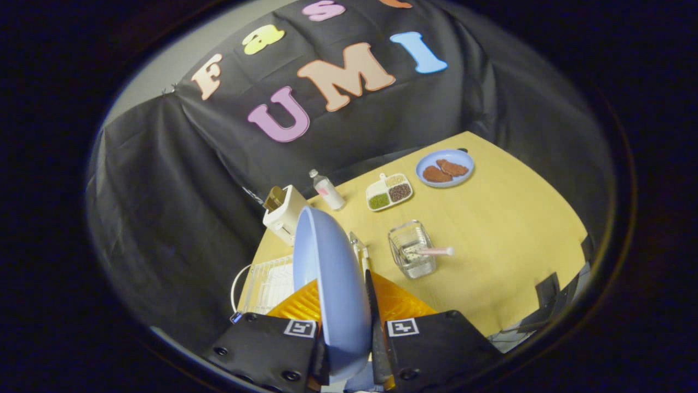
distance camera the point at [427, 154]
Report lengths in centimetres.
68.7 cm

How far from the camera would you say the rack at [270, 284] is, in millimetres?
513 mm

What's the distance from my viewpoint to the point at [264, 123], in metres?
0.773 m

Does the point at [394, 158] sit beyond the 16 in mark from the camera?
Yep

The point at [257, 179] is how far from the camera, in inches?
37.8 in

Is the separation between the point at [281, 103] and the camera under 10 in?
Nope

